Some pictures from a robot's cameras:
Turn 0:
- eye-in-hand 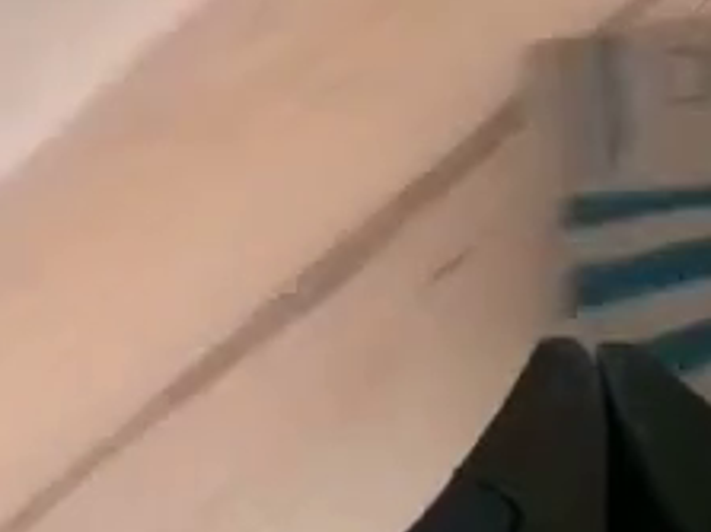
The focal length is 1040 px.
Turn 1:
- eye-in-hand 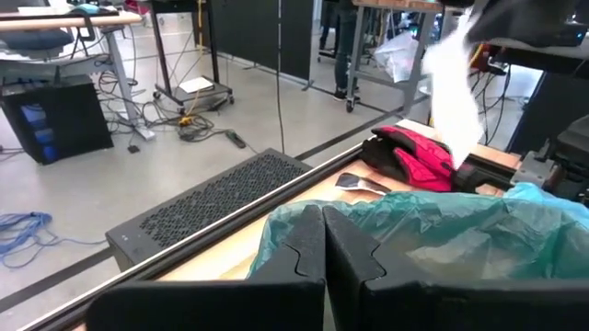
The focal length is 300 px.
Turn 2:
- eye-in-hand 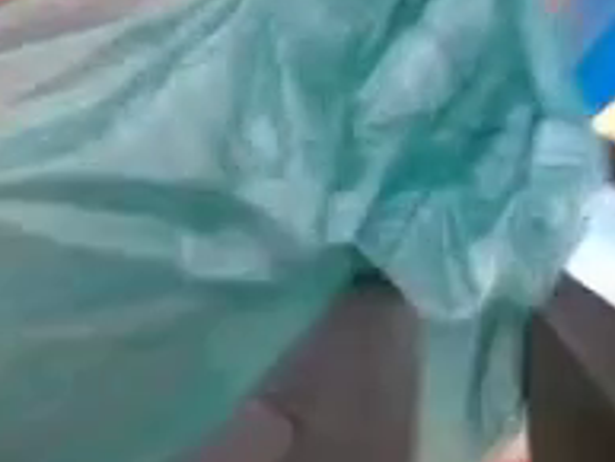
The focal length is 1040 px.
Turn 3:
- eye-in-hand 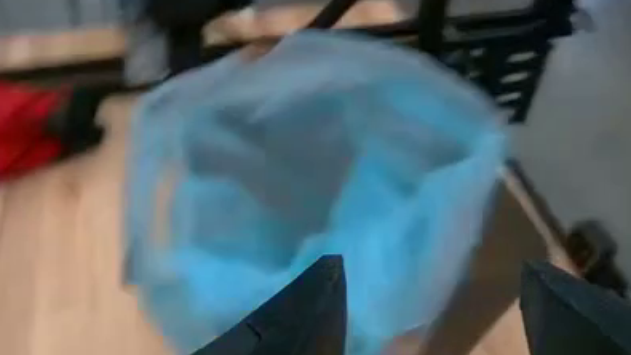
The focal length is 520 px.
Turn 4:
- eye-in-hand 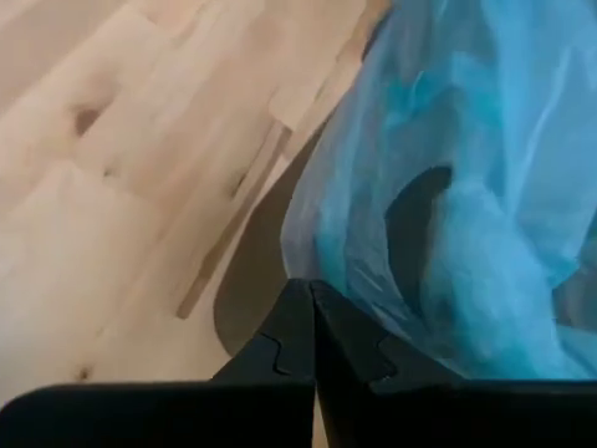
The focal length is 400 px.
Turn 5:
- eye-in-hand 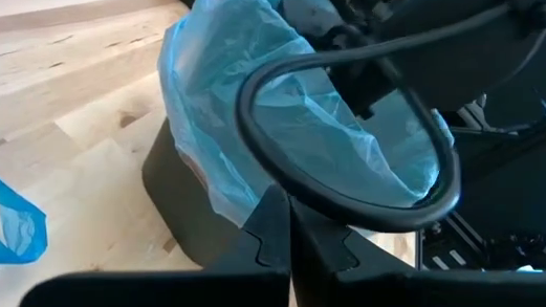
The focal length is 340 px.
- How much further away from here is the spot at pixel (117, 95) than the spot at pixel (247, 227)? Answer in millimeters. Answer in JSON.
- {"answer_mm": 324}
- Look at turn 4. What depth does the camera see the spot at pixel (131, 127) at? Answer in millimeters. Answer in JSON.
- {"answer_mm": 297}
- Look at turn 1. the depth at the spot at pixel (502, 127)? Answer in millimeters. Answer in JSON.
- {"answer_mm": 2451}
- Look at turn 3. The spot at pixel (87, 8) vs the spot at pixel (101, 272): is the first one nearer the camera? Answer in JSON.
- {"answer": false}
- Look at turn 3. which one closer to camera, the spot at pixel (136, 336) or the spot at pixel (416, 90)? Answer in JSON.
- {"answer": "spot at pixel (416, 90)"}
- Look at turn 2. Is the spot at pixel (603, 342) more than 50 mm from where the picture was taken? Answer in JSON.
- {"answer": true}
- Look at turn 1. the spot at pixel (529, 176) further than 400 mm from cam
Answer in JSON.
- {"answer": true}
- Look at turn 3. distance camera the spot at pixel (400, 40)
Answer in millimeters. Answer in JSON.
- {"answer_mm": 808}
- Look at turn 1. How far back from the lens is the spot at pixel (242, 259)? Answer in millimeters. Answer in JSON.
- {"answer_mm": 439}
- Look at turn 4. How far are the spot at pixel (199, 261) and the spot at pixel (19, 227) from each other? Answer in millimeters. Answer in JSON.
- {"answer_mm": 118}
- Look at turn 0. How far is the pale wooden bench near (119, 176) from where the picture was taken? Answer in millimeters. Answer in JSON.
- {"answer_mm": 178}
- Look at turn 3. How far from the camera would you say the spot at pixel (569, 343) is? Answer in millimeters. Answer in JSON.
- {"answer_mm": 77}
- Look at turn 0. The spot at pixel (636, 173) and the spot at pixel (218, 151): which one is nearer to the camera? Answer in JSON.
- {"answer": "spot at pixel (636, 173)"}
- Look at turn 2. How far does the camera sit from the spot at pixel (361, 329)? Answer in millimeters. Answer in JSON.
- {"answer_mm": 87}
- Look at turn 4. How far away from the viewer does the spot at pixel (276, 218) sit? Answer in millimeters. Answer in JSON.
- {"answer_mm": 340}
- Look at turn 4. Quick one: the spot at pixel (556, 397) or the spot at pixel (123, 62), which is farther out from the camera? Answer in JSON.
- {"answer": "spot at pixel (123, 62)"}
